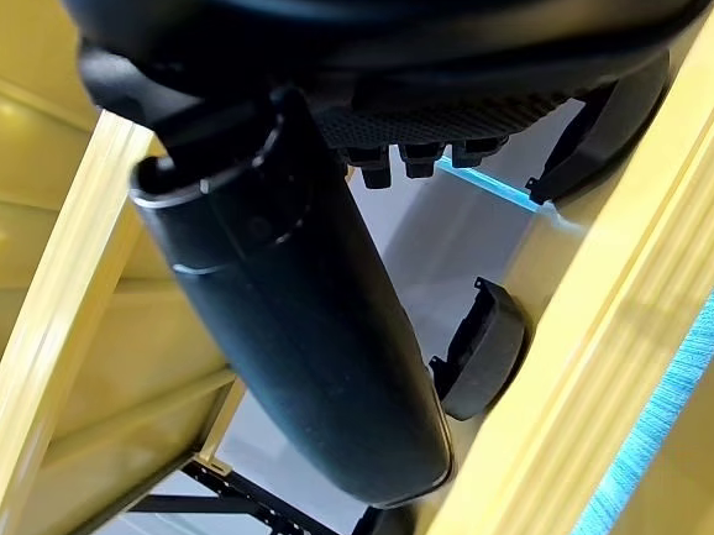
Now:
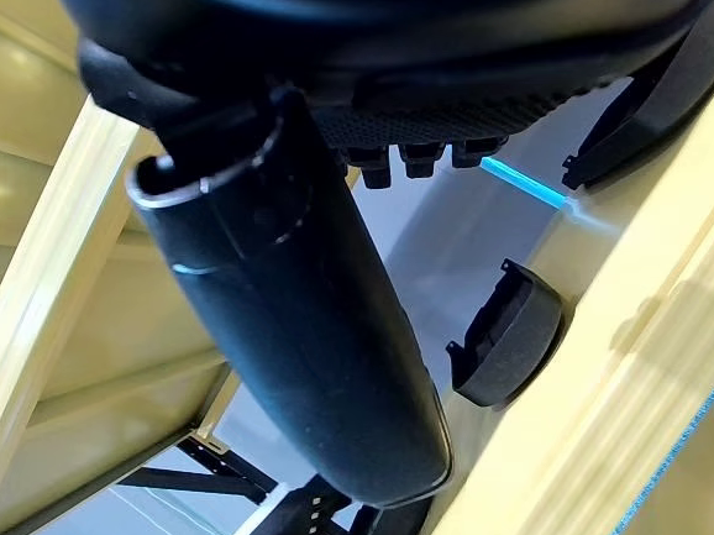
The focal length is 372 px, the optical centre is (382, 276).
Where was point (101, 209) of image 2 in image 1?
[103, 265]
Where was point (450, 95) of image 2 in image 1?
on the gripper
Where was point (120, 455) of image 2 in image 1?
[126, 484]
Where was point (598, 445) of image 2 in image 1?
[550, 452]
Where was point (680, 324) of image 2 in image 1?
[612, 343]
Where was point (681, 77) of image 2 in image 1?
[617, 112]
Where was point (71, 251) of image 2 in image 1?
[76, 305]
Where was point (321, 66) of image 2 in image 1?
on the gripper
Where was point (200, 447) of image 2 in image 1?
[204, 470]
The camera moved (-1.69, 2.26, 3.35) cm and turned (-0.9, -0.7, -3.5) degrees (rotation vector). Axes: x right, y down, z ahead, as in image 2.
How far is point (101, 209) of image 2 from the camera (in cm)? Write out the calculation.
Match in image 1: (103, 265)
Lens distortion: small
Corrected for the turn = (103, 265) rotated by (0.9, 0.7, 3.5) degrees = (111, 243)
Disparity in y = 243 - 209 = 34 px
Pixels from centre = 243 - 276 = -33 px
Depth = (focal length · move down - pixels from centre · move ahead) / disparity = (372 · 2.26 - (-33) · 3.35) / 34 = (840.72 - (-110.55)) / 34 = 951.27 / 34 = 28.0 cm
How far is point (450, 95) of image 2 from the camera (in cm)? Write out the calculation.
Match in image 1: it moves with the camera, so can't triangulate
Depth by eye ≈ 5.6 cm
